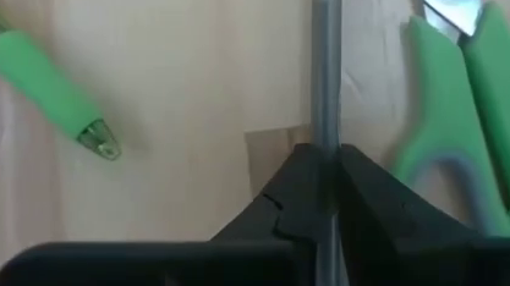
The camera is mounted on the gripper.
Relative to the gripper, the green-handled scissors at <492, 102> is on the right.
In the gripper's forward direction, the gap from the tips to the green marker at <20, 70> measures 8 millimetres.
Lining up the fingers on the thin grey stick at <327, 28> means moving them 2 millimetres right and 33 millimetres up.
Seen from the wrist camera, the green marker at <20, 70> is offset from the fingertips by 83 millimetres left.
As shown by the wrist cam, the gripper reaches the green-handled scissors at <492, 102> in aim by moving up.
